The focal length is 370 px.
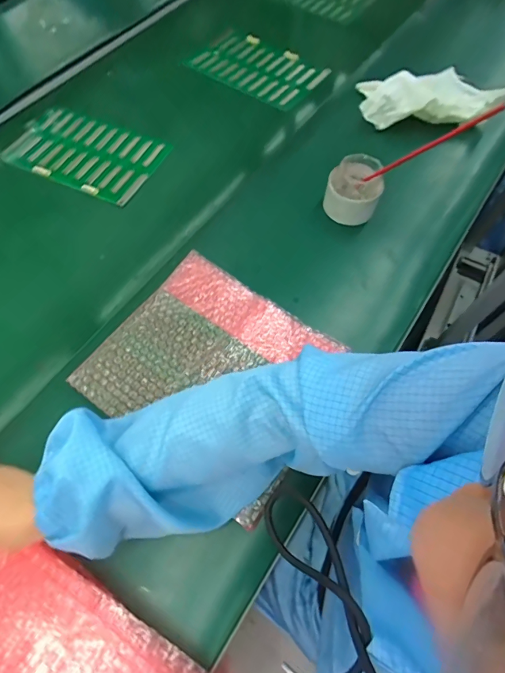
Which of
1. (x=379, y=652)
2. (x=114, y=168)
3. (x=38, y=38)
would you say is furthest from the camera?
(x=38, y=38)

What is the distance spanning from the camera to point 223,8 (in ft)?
3.285

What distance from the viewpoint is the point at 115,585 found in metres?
0.383

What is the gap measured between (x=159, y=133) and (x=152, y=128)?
0.022 m

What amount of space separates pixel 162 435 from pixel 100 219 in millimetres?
453

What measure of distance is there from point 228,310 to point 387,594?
1.169 feet

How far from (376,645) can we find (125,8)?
1736 mm

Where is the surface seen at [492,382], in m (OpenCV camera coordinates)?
(0.135, 0.026, 0.208)

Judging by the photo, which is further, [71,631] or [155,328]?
[155,328]

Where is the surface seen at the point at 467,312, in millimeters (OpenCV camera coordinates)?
(291, -32, 502)

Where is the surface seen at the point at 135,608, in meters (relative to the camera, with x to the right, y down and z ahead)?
(-0.120, 0.279, 0.380)

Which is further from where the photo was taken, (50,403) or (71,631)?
(50,403)

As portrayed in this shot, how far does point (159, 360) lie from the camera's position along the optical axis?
18.41 inches

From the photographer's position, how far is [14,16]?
0.920 m

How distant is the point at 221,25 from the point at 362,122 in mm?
619

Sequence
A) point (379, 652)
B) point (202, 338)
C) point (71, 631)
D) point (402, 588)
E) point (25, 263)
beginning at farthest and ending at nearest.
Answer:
1. point (25, 263)
2. point (202, 338)
3. point (71, 631)
4. point (402, 588)
5. point (379, 652)

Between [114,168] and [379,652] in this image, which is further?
[114,168]

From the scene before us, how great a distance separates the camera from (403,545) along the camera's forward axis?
21.4cm

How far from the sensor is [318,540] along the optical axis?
20.30 inches

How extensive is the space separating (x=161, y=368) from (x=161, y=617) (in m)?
0.262

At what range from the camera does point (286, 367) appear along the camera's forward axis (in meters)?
0.306

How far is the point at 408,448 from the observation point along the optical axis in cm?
23.9

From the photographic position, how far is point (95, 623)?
0.326 meters
